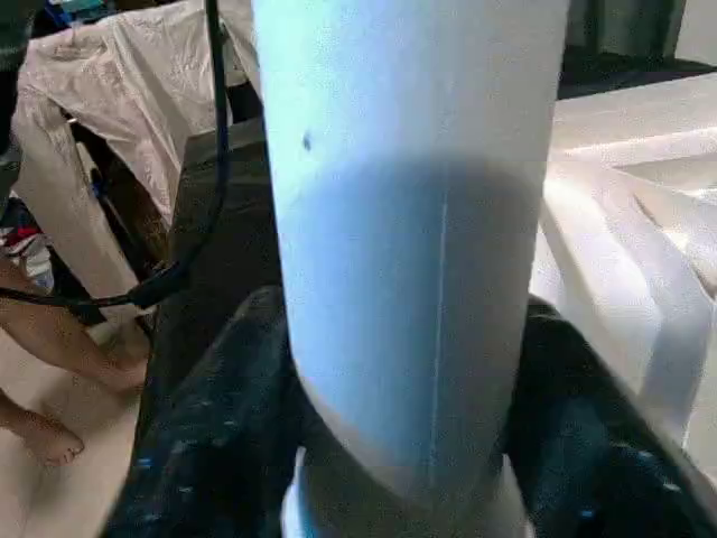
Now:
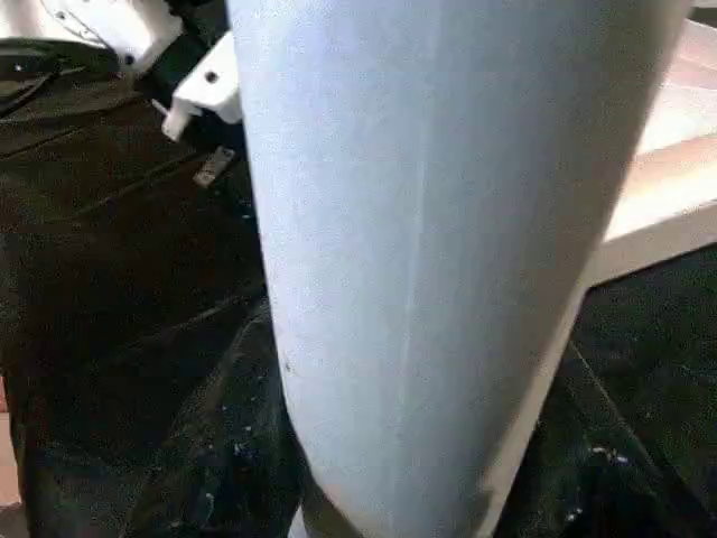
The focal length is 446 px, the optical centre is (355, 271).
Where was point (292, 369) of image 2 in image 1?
moved
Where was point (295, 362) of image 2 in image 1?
moved
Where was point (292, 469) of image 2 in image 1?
on the gripper
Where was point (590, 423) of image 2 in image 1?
on the gripper
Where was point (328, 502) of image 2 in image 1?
on the gripper
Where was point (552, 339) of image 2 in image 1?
on the gripper
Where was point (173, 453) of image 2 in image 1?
on the gripper
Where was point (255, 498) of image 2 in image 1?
on the gripper
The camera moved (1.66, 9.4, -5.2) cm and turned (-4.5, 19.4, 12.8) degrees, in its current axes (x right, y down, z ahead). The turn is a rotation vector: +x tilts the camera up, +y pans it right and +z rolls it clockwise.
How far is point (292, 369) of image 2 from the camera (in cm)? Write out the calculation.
In image 1: it moved, so can't triangulate
Estimated depth ~ 6.6 cm
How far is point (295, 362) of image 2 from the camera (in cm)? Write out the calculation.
In image 1: it moved, so can't triangulate
Estimated depth ~ 6.4 cm
